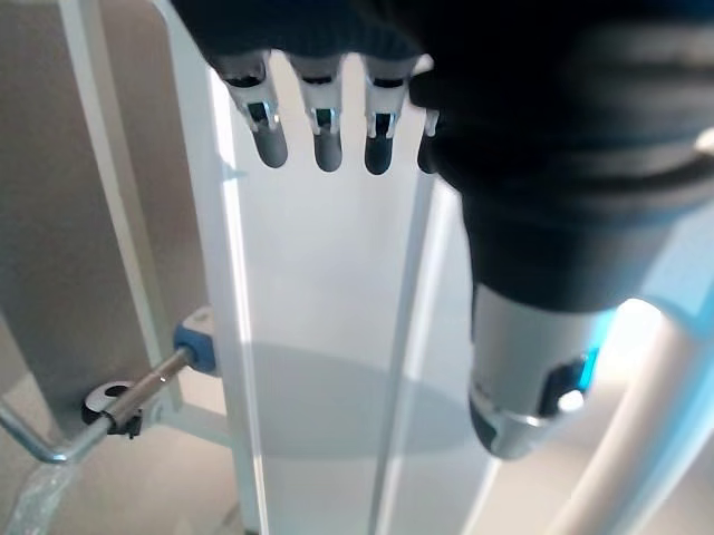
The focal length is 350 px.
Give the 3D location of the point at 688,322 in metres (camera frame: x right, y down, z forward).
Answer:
(0.141, 0.015, 0.154)

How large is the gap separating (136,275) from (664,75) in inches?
26.17

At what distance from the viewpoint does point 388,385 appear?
24.5 cm

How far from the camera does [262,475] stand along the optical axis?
34.4 centimetres

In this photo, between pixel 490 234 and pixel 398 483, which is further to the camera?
pixel 398 483

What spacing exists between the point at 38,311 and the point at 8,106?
0.30 metres

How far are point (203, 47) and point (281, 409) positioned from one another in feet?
0.88

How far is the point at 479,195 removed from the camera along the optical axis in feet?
0.20

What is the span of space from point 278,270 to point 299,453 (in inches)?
6.85

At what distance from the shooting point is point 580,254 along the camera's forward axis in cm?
5.7

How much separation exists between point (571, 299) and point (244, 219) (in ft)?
0.69

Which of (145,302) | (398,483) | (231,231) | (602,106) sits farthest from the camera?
(145,302)

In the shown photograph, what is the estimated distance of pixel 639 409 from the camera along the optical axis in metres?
0.18

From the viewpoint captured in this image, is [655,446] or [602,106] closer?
[602,106]

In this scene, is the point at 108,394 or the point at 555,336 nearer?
the point at 555,336

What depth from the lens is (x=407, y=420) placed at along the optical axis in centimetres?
25.2

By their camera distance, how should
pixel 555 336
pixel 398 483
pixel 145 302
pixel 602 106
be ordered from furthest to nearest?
1. pixel 145 302
2. pixel 398 483
3. pixel 555 336
4. pixel 602 106

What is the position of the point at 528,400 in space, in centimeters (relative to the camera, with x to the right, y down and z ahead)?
(3.7, 2.6, 8.0)

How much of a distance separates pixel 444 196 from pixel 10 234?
2.093 feet

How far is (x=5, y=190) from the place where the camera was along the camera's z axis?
48.6cm

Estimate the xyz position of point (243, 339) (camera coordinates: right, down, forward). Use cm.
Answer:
(-9.5, 4.0, 27.3)

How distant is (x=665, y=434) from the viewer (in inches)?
6.85

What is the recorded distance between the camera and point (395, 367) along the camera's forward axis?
0.779 feet
